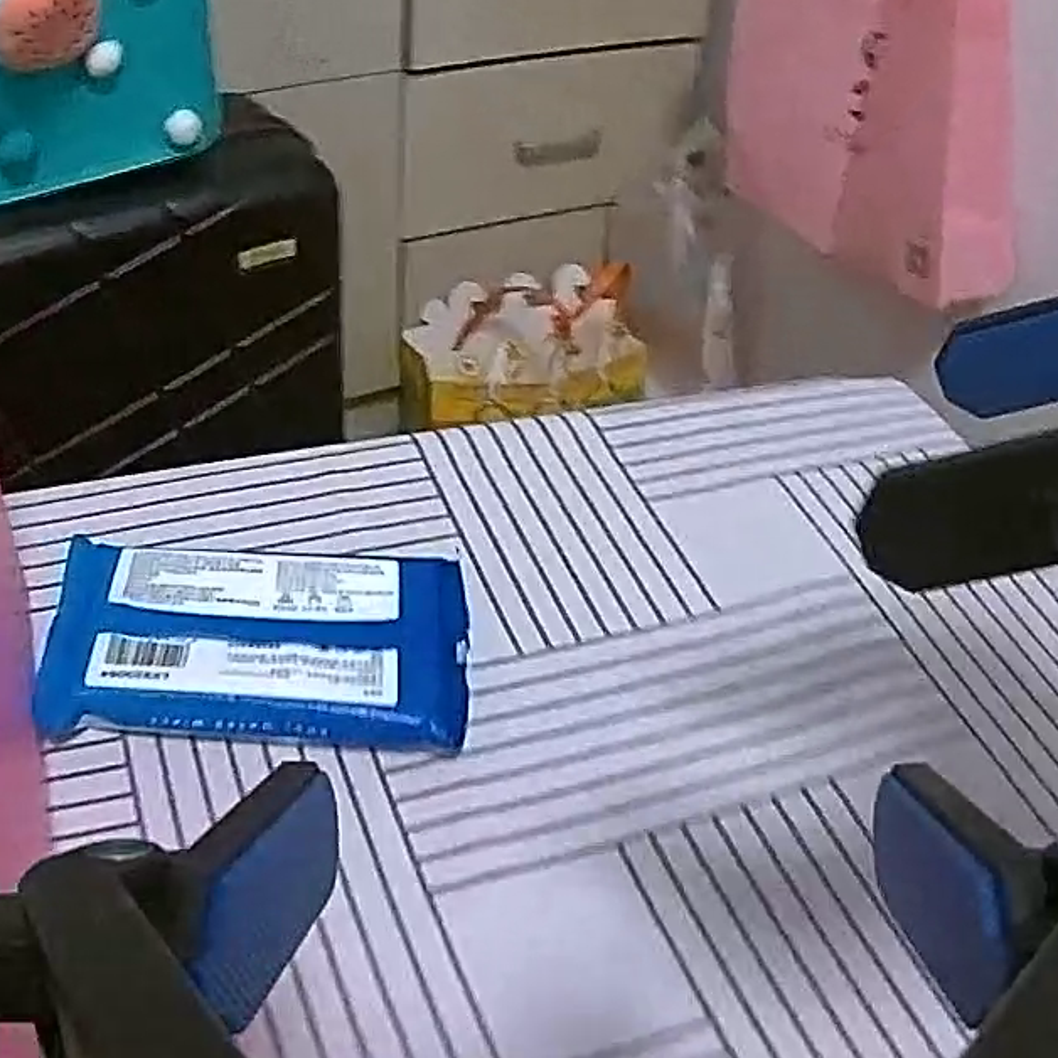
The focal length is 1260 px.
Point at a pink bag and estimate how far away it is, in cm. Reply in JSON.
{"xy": [892, 130], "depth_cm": 94.0}
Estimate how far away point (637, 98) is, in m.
1.280
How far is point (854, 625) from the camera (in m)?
0.412
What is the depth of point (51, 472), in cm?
90.7
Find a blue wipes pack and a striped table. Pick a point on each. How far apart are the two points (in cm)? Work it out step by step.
Blue wipes pack: at (251, 644), depth ≈ 35.0 cm
Striped table: at (748, 669), depth ≈ 38.9 cm
Gap across the image ≈ 14.7 cm
Depth gap = 38.9 − 35.0 = 3.9 cm
Distance = √(gap across the image² + depth gap²) = √(14.7² + 3.9²) = 15.2 cm
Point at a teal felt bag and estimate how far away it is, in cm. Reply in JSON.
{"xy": [7, 63], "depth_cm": 73.1}
